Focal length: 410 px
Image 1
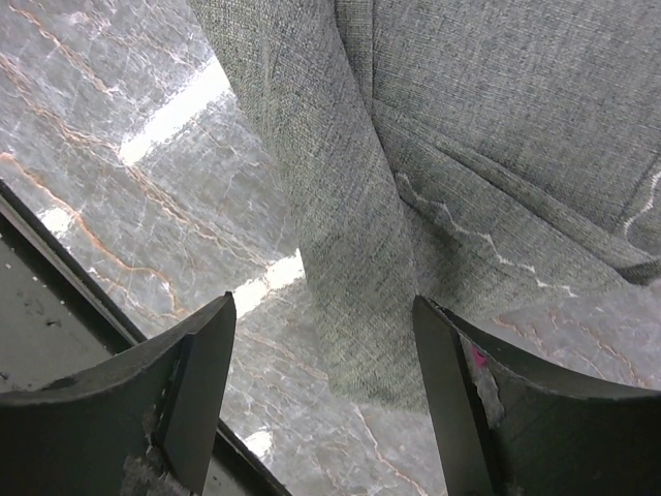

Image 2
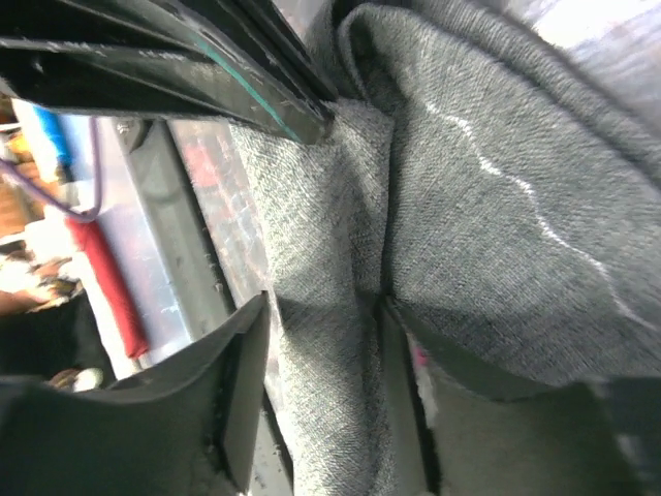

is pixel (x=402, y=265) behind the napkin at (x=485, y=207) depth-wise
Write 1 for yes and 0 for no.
1

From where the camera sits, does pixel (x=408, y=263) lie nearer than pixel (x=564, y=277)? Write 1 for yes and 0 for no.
0

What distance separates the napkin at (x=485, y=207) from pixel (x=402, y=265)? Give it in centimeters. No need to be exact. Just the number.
4

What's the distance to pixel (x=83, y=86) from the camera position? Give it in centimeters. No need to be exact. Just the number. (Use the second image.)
11

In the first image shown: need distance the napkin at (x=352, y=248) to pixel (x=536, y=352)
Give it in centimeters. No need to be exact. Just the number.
13

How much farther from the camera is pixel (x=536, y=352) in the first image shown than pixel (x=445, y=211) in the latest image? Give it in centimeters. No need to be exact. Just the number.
9

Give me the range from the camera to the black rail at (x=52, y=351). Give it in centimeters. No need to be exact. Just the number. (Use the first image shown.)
23

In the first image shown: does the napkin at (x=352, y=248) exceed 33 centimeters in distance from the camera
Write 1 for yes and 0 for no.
0

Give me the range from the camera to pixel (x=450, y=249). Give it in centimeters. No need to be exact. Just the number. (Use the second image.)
12

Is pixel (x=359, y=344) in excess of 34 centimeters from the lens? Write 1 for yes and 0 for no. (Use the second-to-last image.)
0

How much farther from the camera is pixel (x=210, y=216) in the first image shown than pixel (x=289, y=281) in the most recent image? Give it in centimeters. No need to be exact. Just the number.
7

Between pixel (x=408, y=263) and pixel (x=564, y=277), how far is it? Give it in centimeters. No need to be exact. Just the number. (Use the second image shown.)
5

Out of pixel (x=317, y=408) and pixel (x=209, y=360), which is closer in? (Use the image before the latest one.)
pixel (x=209, y=360)

